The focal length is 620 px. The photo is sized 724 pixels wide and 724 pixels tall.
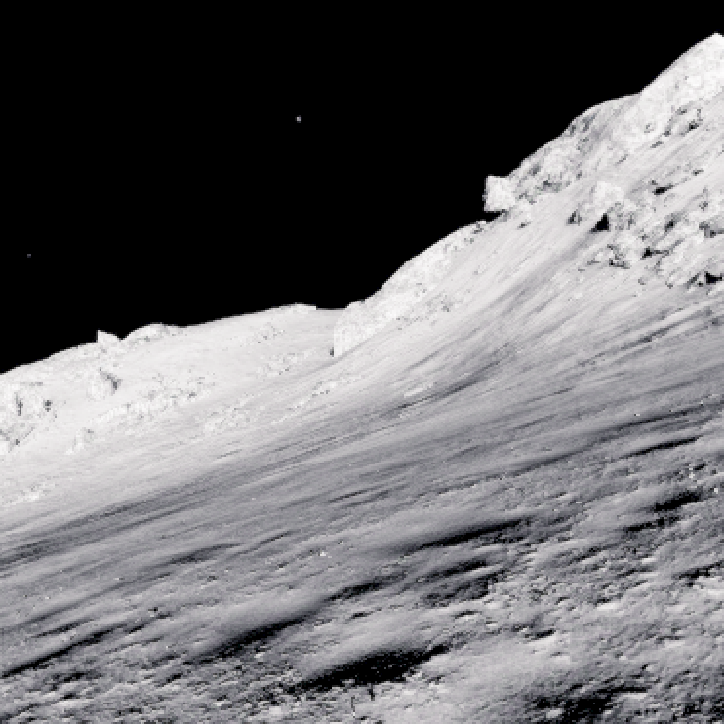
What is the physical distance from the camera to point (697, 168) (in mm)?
32368

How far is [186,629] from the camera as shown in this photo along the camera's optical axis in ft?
14.0

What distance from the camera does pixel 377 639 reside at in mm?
3178

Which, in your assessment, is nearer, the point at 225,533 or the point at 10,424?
the point at 225,533

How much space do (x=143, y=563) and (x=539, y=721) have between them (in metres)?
7.00

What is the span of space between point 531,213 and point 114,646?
161ft

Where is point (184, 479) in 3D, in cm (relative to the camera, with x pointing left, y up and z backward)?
(860, -569, -2881)

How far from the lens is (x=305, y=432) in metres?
30.3

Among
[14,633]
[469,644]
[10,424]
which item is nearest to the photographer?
[469,644]

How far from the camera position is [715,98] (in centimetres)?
4193

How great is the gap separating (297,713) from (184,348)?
6269 centimetres

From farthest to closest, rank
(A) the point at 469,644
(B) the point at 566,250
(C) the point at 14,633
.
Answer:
(B) the point at 566,250 > (C) the point at 14,633 > (A) the point at 469,644

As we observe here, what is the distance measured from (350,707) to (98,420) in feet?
173

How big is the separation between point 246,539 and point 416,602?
4.15 m

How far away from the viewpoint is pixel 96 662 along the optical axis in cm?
406

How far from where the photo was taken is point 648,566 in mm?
3192

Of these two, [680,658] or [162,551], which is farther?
[162,551]

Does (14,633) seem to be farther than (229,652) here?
Yes

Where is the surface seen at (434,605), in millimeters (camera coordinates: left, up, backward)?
(-383, -1359, -3431)

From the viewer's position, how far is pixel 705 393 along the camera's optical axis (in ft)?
27.9

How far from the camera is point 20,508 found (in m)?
36.2

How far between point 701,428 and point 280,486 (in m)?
8.90

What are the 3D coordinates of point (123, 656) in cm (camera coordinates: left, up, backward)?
(165, -205, -402)
